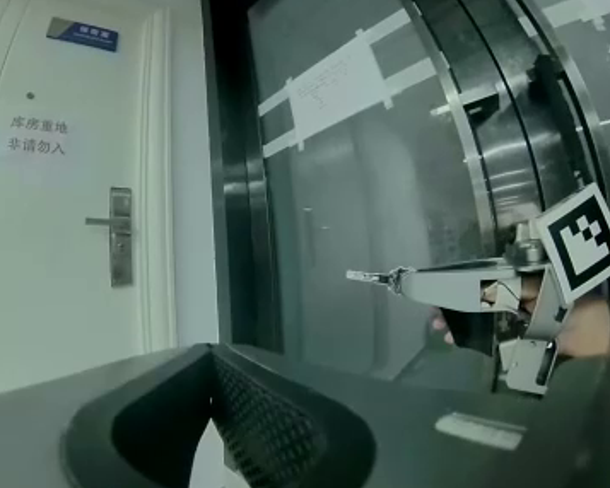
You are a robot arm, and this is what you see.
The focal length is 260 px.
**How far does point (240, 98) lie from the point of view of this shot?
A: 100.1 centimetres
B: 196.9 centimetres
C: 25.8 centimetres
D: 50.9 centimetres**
A

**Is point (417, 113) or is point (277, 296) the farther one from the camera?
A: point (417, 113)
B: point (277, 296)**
B

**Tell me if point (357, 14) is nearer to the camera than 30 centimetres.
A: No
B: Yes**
A

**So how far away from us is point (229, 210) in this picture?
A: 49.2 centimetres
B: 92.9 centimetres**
B

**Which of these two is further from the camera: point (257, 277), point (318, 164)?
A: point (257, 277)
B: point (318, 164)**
A

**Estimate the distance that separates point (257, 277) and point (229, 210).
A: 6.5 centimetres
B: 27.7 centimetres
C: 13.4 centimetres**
B

